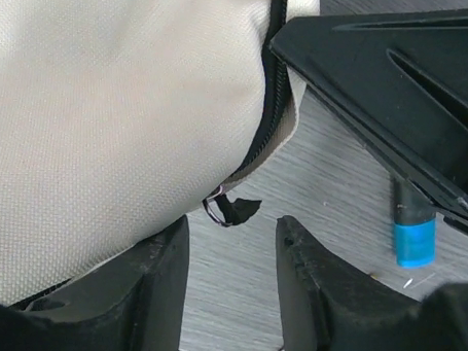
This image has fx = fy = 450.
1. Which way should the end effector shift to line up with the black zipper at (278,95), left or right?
Right
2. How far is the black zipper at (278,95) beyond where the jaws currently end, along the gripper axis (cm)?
3 cm
